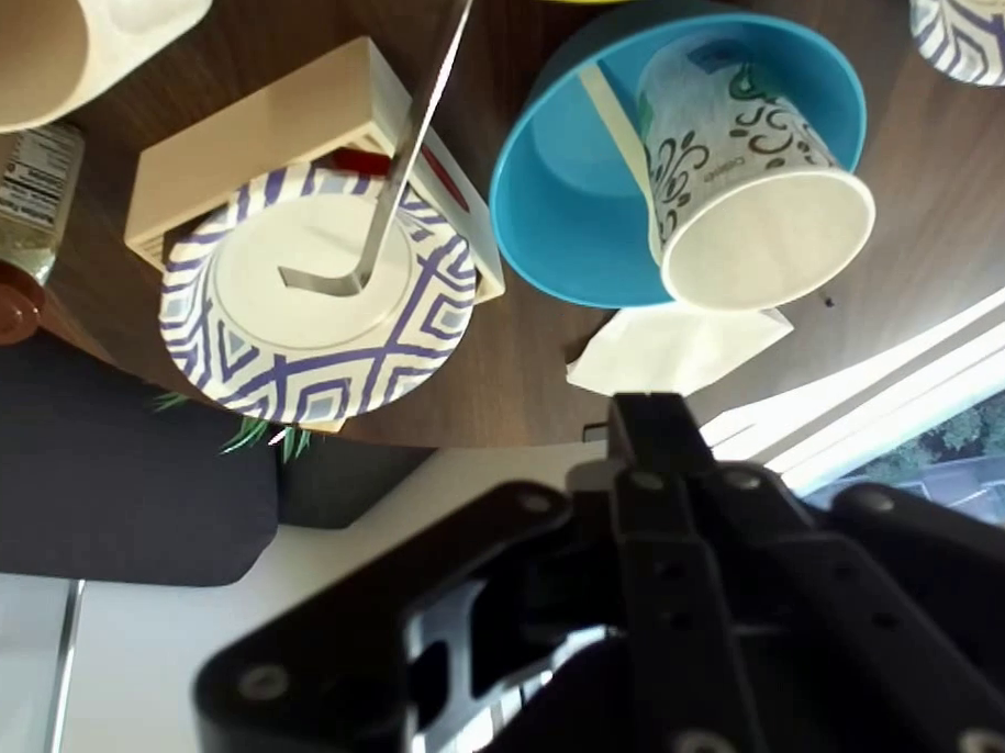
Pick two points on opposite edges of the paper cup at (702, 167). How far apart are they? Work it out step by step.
True size ≈ 12.0 cm
Endpoints: (641, 98), (812, 290)
Size in pixels = sqrt((812 - 641)^2 + (290 - 98)^2) = 257 px
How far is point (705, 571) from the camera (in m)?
0.097
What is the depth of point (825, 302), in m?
0.594
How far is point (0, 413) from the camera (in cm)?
127.3
